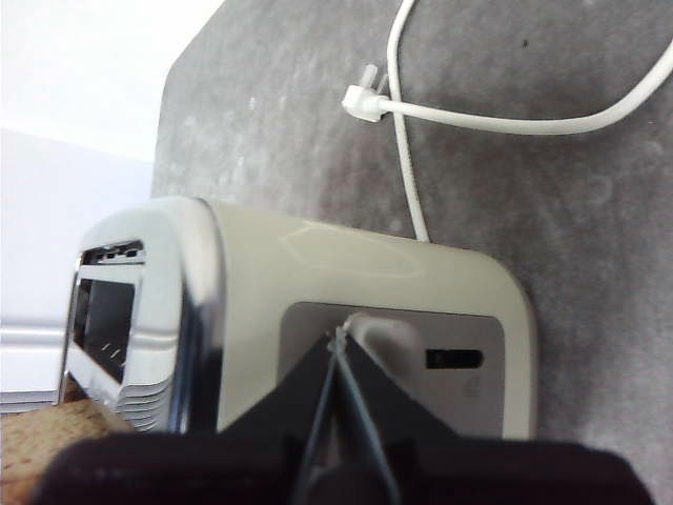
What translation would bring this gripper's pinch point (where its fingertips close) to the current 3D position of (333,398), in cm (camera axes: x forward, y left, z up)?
(-2.1, 0.2, -0.9)

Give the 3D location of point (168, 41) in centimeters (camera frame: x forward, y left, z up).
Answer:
(88.0, 32.5, 38.7)

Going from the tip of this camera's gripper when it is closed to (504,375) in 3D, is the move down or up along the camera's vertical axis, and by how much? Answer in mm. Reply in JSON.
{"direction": "down", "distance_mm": 27}

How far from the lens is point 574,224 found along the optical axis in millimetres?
232

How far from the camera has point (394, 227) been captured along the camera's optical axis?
34.5cm

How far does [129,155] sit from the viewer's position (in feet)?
4.21

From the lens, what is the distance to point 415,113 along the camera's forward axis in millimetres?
303

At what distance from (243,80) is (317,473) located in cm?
60.1

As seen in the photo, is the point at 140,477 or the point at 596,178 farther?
the point at 596,178

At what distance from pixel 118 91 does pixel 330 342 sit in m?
1.09

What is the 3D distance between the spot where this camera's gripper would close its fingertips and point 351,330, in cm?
1.7

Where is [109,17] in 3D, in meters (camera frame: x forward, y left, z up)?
(0.823, 0.406, 0.404)

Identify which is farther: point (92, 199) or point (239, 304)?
point (92, 199)

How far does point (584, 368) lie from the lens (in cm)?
22.0

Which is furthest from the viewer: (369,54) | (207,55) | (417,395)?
(207,55)

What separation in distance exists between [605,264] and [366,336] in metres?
0.13

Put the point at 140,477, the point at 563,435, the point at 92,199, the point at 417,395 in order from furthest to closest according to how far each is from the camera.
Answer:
1. the point at 92,199
2. the point at 563,435
3. the point at 417,395
4. the point at 140,477

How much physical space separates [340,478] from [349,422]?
1.8cm

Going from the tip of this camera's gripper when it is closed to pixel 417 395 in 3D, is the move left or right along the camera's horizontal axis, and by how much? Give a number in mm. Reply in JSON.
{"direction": "right", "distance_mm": 26}

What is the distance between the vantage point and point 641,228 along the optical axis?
0.681ft

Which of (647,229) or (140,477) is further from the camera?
(647,229)

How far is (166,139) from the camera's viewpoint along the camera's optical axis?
89.8 cm

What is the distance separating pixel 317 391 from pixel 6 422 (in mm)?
217

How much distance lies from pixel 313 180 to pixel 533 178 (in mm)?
235

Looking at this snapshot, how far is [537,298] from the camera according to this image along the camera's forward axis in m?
0.24

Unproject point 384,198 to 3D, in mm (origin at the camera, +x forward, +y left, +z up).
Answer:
(358, -30, 40)

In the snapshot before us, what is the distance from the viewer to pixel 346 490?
8.2 centimetres
